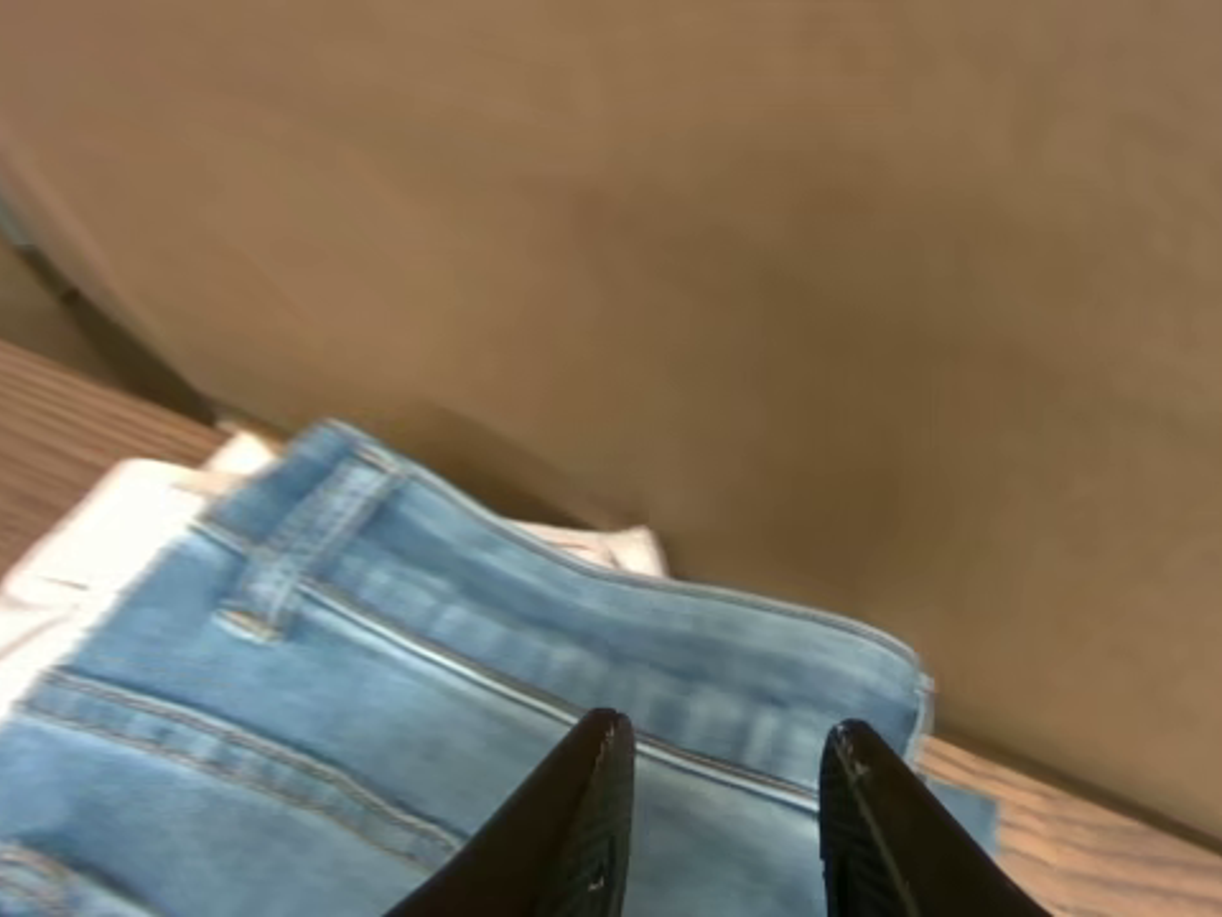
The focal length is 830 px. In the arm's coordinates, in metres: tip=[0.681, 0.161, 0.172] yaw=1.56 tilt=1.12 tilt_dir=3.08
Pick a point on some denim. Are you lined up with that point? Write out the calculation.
Denim: at (355, 653)
Spot straight below the gripper: (681, 891)
Error right in the picture ~ -0.077 m
Error up in the picture ~ 0.047 m
Picture right, in the arm's axes = (cos(yaw), sin(yaw)) = (cos(1.56), sin(1.56)) = (0.011, 1.000)
Picture up, in the arm's axes = (-sin(yaw), cos(yaw)) = (-1.000, 0.011)
Move = error right * picture right + error up * picture up = -0.077 * (0.011, 1.000) + 0.047 * (-1.000, 0.011) = (-0.048, -0.076) m
New position = tip + move = (0.681, 0.161) + (-0.048, -0.076) = (0.633, 0.085) m
Distance to move = sqrt((-0.048)**2 + (-0.076)**2) = 0.090 m
Lined up (within 0.02 m)? 0.090 >= 0.02, so no
